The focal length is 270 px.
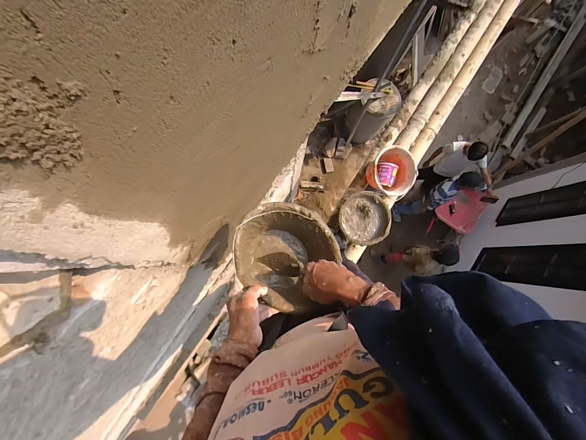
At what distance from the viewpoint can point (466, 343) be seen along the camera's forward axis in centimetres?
16.1

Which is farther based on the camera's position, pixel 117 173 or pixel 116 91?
pixel 117 173

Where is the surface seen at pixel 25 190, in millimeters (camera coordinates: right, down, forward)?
(-189, -21, 193)

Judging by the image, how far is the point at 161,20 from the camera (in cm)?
20.5

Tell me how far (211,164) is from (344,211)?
3.151 feet

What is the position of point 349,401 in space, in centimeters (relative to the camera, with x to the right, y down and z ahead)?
(4.9, 15.7, 23.7)

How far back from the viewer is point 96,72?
185 millimetres

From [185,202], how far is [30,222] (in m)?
0.23

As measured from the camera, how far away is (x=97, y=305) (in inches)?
17.44

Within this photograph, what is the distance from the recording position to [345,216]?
4.343ft

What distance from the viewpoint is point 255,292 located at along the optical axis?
54.4cm

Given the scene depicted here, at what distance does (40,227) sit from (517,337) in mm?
356

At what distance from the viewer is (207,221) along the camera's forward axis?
0.60m

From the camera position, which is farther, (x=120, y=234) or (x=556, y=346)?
(x=120, y=234)

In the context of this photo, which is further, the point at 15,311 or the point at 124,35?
the point at 15,311

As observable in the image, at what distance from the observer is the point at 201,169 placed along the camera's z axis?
1.390ft

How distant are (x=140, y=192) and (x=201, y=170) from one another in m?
0.12

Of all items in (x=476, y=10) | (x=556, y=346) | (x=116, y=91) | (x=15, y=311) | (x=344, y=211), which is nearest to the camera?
(x=556, y=346)

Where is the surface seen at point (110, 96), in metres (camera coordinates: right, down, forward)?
(-0.138, -0.093, 0.206)

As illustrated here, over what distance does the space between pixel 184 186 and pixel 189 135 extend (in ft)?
0.32

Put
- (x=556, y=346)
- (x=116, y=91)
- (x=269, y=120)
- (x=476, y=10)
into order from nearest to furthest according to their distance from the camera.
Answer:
1. (x=556, y=346)
2. (x=116, y=91)
3. (x=269, y=120)
4. (x=476, y=10)

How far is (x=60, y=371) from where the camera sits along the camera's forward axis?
457 mm

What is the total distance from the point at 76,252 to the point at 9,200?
0.11 meters
